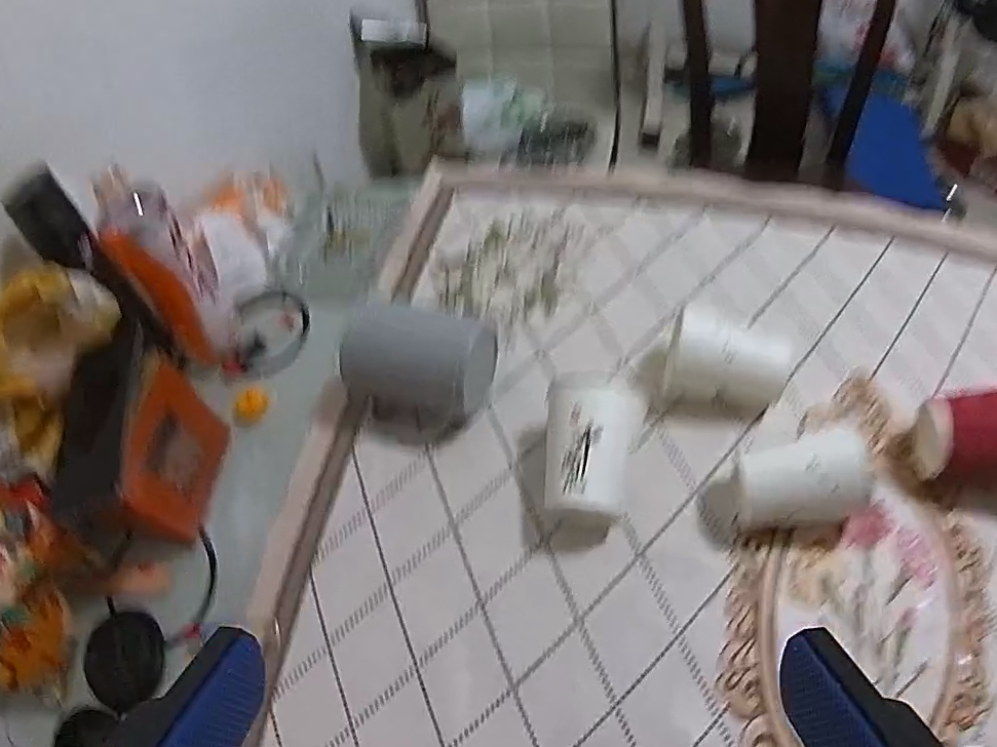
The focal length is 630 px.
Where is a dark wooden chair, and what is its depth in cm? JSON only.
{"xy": [785, 50], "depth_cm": 92.4}
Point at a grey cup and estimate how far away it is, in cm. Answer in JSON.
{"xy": [418, 366], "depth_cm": 44.9}
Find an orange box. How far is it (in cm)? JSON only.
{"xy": [168, 459], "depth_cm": 44.2}
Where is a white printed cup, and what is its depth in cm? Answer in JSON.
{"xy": [588, 450], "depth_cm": 41.1}
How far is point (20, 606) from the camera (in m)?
0.38
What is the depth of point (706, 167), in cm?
116.6
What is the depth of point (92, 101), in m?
0.45
